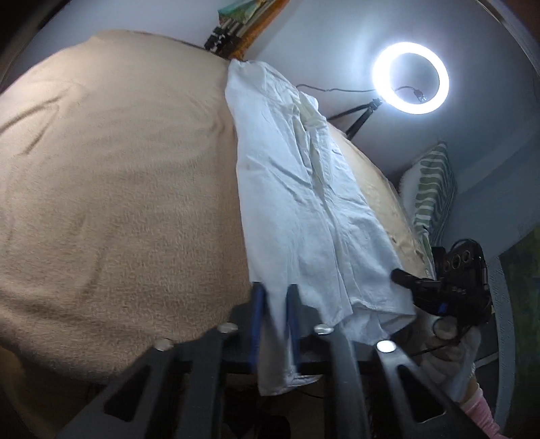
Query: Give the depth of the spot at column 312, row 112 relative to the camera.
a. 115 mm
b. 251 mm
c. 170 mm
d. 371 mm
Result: d. 371 mm
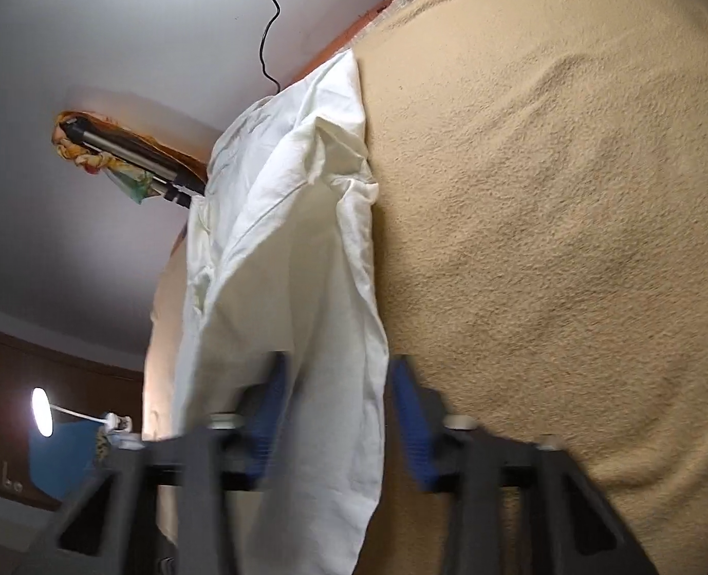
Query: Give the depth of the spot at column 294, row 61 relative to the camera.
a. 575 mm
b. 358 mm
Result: b. 358 mm
